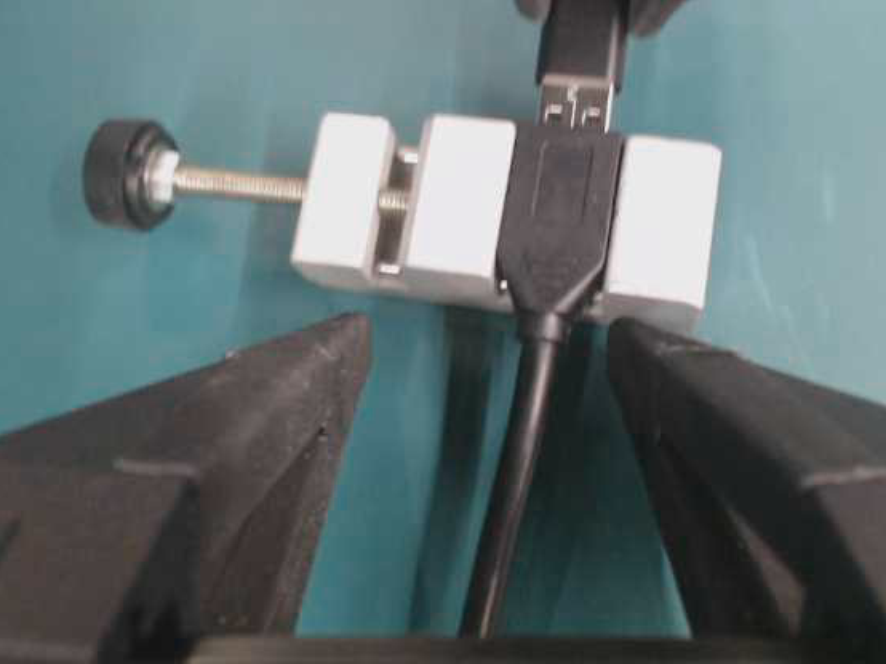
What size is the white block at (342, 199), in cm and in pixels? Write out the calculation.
Real span ≈ 2.8 cm
Edges: (329, 285), (356, 115)
Apparent span = √((356 - 329)² + (285 - 115)²) = 172 px
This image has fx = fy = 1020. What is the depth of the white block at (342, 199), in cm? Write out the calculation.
Distance = focal length · real span / apparent span = 1020 · 2.8 / 172 = 16.6 cm
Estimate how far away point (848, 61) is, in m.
0.178
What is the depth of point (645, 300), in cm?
14.3
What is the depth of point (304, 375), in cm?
13.4
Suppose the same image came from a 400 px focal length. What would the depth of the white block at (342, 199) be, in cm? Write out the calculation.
Distance = focal length · real span / apparent span = 400 · 2.8 / 172 = 6.5 cm
